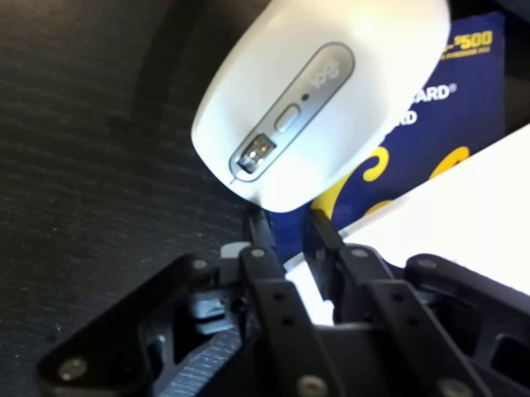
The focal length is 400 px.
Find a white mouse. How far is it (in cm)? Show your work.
Position in the image: (317, 98)
Edge pixels: (249, 28), (388, 132)
Span in pixels = sqrt((388 - 249)**2 + (132 - 28)**2) = 174 px
Physical span ~ 5.7 cm
Distance = focal length * physical span / span in pixels = 400 * 5.7 / 174 = 13.1 cm
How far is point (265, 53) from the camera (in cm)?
13.2
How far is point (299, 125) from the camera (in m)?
0.135
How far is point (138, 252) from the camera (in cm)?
18.9
